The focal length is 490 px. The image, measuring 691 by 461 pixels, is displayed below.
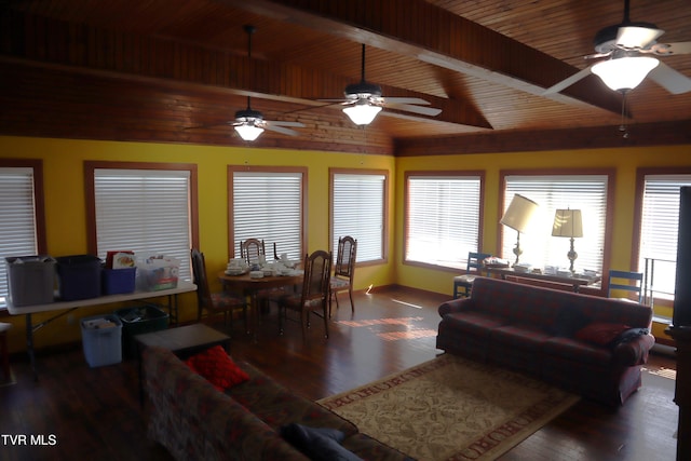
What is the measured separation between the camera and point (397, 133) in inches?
329

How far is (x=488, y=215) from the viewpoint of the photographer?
762 cm

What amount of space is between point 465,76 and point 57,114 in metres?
4.42

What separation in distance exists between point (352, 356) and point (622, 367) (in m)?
2.59

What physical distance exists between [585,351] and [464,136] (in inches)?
168

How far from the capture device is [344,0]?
273 cm

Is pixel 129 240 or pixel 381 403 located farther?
pixel 129 240

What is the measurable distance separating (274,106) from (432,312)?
3704 millimetres

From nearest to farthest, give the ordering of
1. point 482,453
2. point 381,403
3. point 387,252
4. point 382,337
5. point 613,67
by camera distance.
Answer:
point 613,67 → point 482,453 → point 381,403 → point 382,337 → point 387,252

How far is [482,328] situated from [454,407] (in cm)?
113

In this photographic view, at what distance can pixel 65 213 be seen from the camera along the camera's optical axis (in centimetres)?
548

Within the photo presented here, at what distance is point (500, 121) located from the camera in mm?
6793

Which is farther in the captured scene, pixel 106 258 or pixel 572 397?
pixel 106 258

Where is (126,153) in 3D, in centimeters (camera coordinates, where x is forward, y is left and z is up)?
(582, 258, 90)

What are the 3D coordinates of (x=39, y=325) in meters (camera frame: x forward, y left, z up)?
(4.95, 3.07, -0.95)

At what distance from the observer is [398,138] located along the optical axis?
869cm

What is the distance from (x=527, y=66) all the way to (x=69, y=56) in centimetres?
360

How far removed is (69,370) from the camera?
4969mm

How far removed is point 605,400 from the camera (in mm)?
4254

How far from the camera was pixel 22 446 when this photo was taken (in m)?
3.58

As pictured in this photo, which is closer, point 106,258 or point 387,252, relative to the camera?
point 106,258

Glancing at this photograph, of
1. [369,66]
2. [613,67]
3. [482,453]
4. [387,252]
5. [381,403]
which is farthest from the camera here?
[387,252]

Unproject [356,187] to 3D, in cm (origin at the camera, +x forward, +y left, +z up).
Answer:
(831, -19, 73)
